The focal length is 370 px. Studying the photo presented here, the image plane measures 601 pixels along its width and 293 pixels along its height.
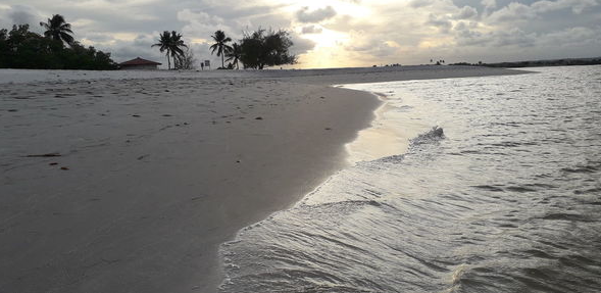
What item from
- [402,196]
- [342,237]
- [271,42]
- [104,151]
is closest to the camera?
[342,237]

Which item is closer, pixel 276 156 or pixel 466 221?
pixel 466 221

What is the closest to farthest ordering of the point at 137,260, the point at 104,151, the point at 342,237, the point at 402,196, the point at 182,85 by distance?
the point at 137,260 < the point at 342,237 < the point at 402,196 < the point at 104,151 < the point at 182,85

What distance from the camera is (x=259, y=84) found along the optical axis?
55.4ft

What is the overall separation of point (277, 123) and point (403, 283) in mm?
4674

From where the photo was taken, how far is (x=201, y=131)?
5037 mm

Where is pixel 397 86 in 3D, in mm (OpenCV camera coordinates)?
(6295, -3909, 23728)

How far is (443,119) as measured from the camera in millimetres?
7902

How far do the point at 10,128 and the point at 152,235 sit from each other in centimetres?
374

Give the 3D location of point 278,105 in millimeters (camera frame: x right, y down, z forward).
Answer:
(-539, -983, 8808)

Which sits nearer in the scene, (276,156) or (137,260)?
(137,260)

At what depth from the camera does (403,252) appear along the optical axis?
2.09m

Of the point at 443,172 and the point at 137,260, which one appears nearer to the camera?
the point at 137,260

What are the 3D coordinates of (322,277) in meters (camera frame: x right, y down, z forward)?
(0.11, 0.62, 1.75)

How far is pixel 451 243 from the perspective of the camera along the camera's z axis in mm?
2237

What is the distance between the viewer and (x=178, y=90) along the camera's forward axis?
1088 centimetres

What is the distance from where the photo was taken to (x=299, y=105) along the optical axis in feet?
30.0

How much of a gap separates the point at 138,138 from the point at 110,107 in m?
2.67

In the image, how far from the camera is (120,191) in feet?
8.87

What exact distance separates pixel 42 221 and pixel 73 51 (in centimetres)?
4479

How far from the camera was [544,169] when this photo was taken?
3918 millimetres

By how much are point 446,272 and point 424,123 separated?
603 cm

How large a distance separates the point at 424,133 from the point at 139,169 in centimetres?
461
